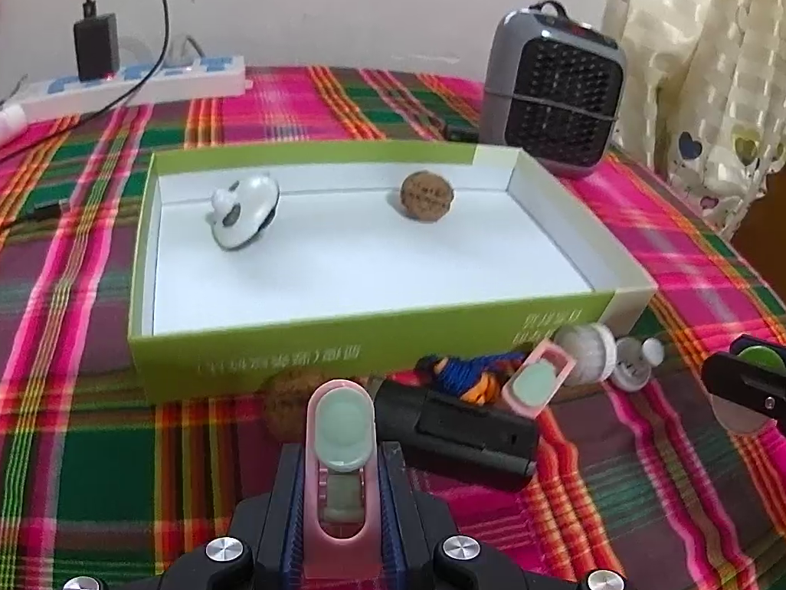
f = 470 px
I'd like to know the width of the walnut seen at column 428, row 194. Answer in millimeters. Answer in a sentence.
In reality, the walnut seen at column 428, row 194 is 31 mm wide.

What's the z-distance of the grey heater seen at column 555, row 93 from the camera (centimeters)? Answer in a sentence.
The camera is separated from the grey heater seen at column 555, row 93 by 29.7 cm.

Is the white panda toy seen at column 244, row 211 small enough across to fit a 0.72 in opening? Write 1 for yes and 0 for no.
0

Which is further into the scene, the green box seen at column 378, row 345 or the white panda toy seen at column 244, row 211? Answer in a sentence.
Between the green box seen at column 378, row 345 and the white panda toy seen at column 244, row 211, the more distant from the lens is the white panda toy.

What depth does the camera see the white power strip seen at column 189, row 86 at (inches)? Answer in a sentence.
Relative to the camera, the white power strip seen at column 189, row 86 sits at a depth of 15.2 in.

